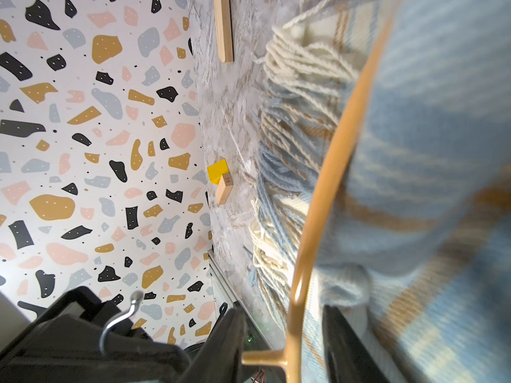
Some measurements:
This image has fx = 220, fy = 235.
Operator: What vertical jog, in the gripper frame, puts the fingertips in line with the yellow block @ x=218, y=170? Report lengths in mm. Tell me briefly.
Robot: Move the gripper 64 millimetres down.
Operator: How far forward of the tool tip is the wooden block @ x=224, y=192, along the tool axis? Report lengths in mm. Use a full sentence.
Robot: In the pointing direction, the distance still to close between the jaws and the wooden block @ x=224, y=192 is 307 millimetres.
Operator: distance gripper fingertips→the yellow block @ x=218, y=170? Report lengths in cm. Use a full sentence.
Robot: The Euclidean distance from the gripper fingertips to the yellow block @ x=218, y=170 is 35 centimetres.
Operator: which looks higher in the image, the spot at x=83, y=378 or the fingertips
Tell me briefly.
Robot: In the image, the fingertips appear higher than the spot at x=83, y=378.
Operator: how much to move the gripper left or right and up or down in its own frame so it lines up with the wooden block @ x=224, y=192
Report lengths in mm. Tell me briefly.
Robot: Shift 113 millimetres left and 99 millimetres down.
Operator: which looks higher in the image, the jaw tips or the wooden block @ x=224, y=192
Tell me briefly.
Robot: The wooden block @ x=224, y=192 is higher in the image.
